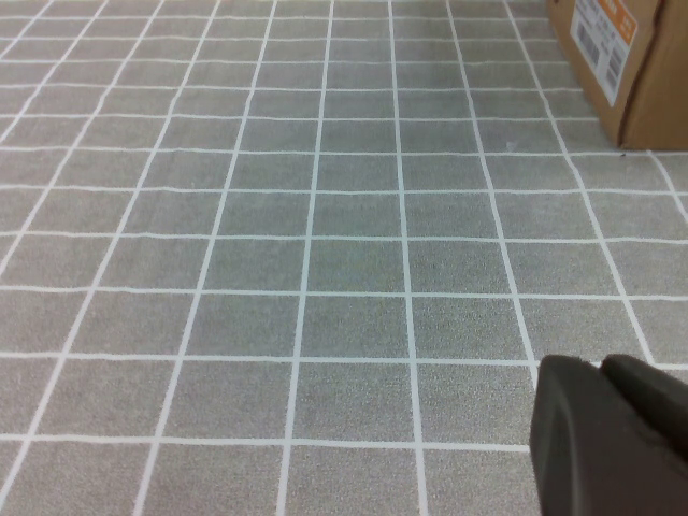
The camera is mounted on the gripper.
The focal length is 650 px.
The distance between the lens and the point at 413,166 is 342 millimetres.
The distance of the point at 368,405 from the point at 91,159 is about 210 millimetres.
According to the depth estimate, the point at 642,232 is 303 millimetres from the camera.
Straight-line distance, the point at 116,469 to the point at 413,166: 206 millimetres.
